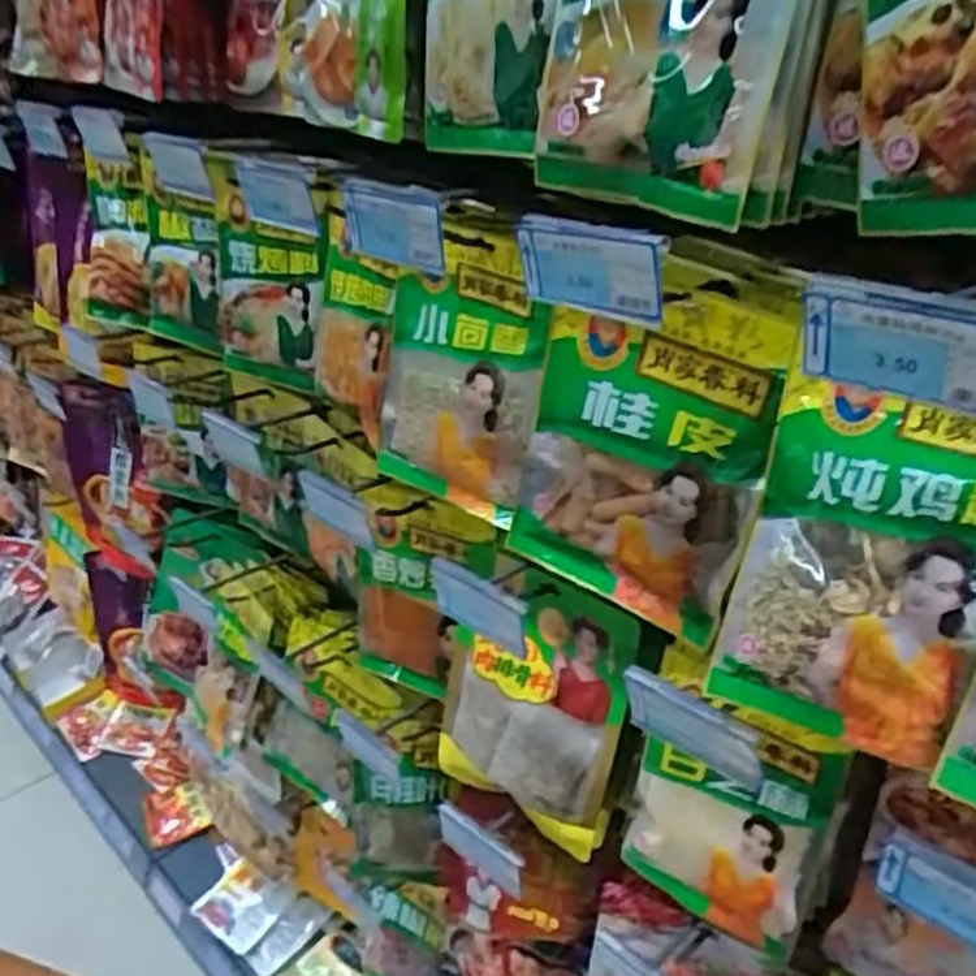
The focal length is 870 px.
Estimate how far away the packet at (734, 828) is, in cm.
55.0
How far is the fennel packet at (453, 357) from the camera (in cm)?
59.2
